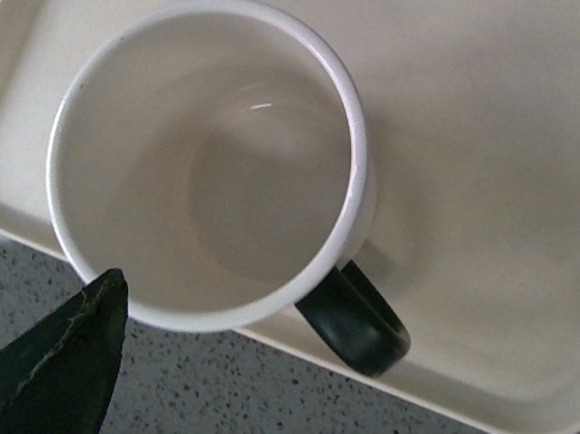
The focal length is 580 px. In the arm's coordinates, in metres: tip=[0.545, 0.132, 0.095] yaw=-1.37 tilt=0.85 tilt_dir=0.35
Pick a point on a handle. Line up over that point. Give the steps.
Handle: pixel (344, 308)
Spot straight below the gripper: (382, 310)
Offset right in the picture ~ -0.010 m
Offset up in the picture ~ 0.000 m
Picture right, in the arm's axes = (cos(yaw), sin(yaw)) = (cos(-1.37), sin(-1.37)) = (0.199, -0.980)
Picture up, in the arm's axes = (-sin(yaw), cos(yaw)) = (0.980, 0.199)
Move = offset right * picture right + offset up * picture up = -0.010 * (0.199, -0.980) + 0.000 * (0.980, 0.199) = (-0.002, 0.010) m
New position = tip + move = (0.545, 0.132) + (-0.002, 0.010) = (0.543, 0.142) m
Distance to move = sqrt((-0.002)**2 + 0.010**2) = 0.010 m
Lined up to begin with (within 0.02 m)? 0.010 < 0.02, so yes
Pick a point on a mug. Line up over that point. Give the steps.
Mug: pixel (210, 168)
Spot straight below the gripper: (382, 310)
Offset right in the picture ~ -0.076 m
Offset up in the picture ~ 0.062 m
Picture right, in the arm's axes = (cos(yaw), sin(yaw)) = (cos(-1.37), sin(-1.37)) = (0.199, -0.980)
Picture up, in the arm's axes = (-sin(yaw), cos(yaw)) = (0.980, 0.199)
Move = offset right * picture right + offset up * picture up = -0.076 * (0.199, -0.980) + 0.062 * (0.980, 0.199) = (0.046, 0.087) m
New position = tip + move = (0.545, 0.132) + (0.046, 0.087) = (0.591, 0.219) m
Distance to move = sqrt(0.046**2 + 0.087**2) = 0.098 m
Lined up to begin with (within 0.02 m)? 0.098 >= 0.02, so no
